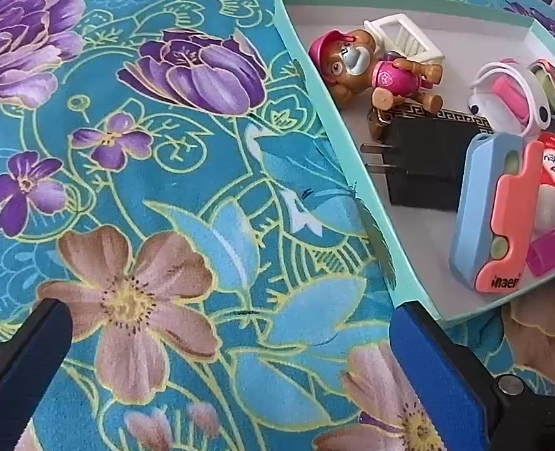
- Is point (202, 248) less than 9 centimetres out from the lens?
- no
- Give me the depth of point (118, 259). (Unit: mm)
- Roughly 152 millimetres from the viewpoint.
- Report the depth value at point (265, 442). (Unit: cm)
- About 12.4 centimetres from the camera.
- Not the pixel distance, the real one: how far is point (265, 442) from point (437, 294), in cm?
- approx 9.9 centimetres
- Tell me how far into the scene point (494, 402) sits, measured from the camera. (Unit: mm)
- I'd estimate 66 millimetres.
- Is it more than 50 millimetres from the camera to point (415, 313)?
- yes
